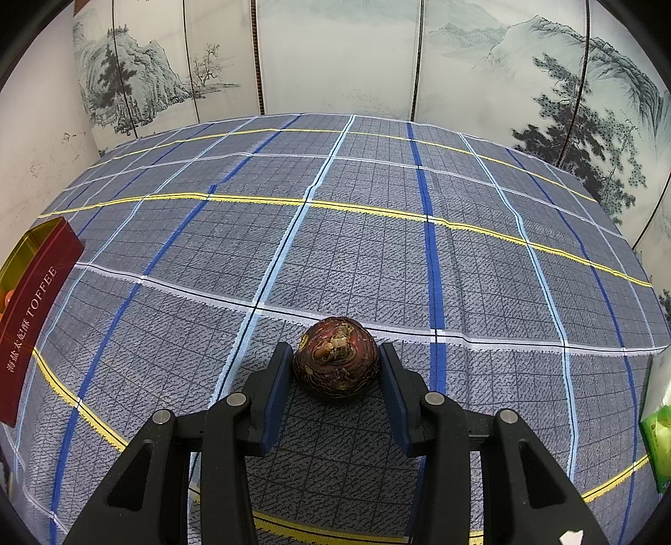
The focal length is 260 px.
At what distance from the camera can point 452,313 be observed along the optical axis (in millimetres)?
140

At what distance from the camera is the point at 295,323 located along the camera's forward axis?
0.139m

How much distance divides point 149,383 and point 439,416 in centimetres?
14.4

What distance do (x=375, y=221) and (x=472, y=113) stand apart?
2.244ft

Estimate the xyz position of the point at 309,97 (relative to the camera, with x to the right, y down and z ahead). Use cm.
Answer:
(-6.7, -58.7, 66.0)

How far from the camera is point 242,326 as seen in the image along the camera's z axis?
13.8 centimetres

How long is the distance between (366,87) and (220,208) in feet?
2.233

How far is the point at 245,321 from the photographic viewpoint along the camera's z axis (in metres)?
0.140

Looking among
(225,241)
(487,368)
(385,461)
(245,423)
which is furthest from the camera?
(225,241)

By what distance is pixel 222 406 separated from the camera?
70 millimetres

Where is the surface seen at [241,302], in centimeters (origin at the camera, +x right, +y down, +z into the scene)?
(-5.4, 1.1, 14.8)

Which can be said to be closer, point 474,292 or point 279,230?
point 474,292

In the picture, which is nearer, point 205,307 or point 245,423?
point 245,423

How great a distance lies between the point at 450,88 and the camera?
52.4 centimetres

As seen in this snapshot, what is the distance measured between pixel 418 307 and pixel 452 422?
88mm

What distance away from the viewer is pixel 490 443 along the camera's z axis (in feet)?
0.190

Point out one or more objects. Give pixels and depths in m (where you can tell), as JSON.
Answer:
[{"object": "plaid tablecloth", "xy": [377, 251], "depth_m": 0.173}, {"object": "dark brown wrinkled fruit", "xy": [335, 362], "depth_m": 0.100}, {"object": "green packet", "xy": [659, 439]}]

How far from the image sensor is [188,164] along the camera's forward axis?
11.67 inches
